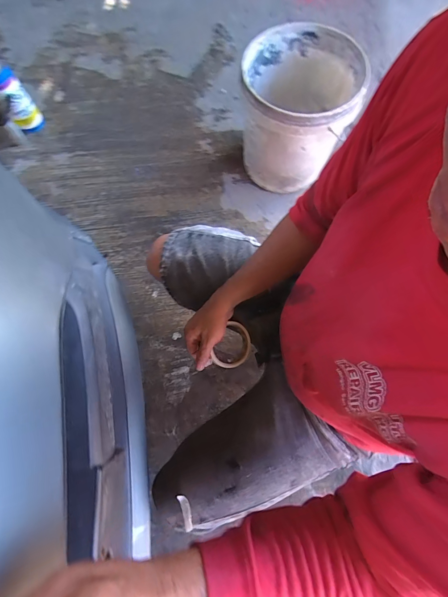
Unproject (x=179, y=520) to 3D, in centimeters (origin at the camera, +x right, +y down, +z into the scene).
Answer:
(-8.2, 40.4, 55.7)

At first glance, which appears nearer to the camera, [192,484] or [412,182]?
[412,182]

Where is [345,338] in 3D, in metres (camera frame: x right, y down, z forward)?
(0.133, 0.044, 0.335)

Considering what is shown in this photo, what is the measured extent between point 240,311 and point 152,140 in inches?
30.36

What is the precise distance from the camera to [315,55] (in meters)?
0.828

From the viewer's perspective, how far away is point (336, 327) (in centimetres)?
35.6

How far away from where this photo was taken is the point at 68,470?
35.9 cm

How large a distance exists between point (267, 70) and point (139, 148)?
467 millimetres

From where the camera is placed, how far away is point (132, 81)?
1.116 metres

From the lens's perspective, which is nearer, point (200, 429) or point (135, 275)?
point (200, 429)

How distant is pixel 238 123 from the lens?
105.2 centimetres

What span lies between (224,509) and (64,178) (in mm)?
1032

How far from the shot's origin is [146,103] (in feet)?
3.568

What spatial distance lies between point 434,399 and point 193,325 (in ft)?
1.335

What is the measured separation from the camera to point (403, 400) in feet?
0.817

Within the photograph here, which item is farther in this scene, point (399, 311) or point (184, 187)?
point (184, 187)

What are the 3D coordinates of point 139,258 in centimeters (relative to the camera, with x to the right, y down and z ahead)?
(-25.8, -12.2, 93.2)

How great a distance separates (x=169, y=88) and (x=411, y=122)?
1108 mm

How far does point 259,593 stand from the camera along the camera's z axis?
250 millimetres

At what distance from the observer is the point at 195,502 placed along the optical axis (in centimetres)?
53.7

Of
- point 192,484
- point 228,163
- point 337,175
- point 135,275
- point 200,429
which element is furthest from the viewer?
point 228,163

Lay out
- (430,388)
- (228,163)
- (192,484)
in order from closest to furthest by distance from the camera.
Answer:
(430,388) < (192,484) < (228,163)

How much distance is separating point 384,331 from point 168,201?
2.779 ft
